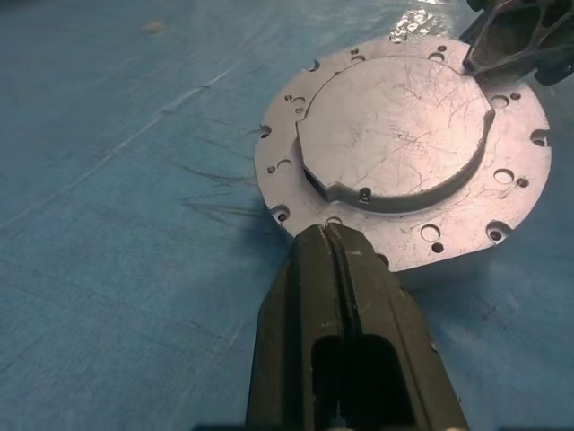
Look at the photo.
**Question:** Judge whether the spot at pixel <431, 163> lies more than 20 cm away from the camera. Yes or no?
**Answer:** No.

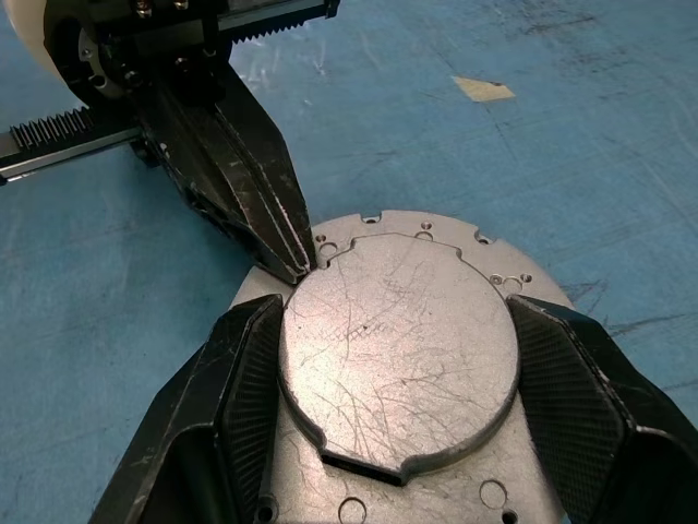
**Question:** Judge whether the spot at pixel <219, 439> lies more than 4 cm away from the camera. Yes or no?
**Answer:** Yes.

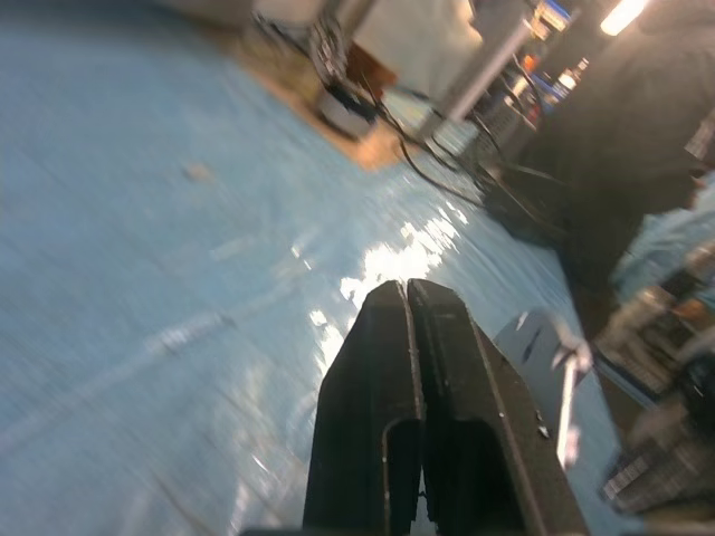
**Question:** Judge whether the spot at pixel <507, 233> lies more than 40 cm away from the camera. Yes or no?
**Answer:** Yes.

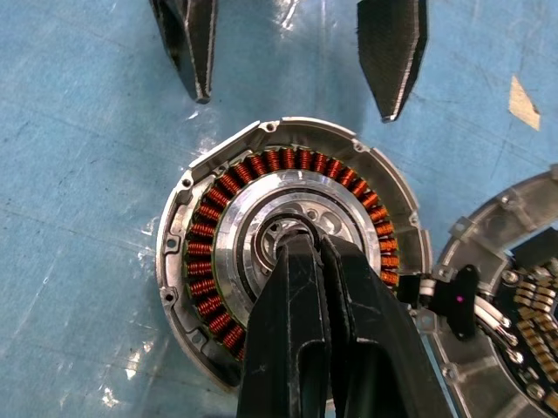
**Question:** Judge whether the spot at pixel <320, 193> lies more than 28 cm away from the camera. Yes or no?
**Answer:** No.

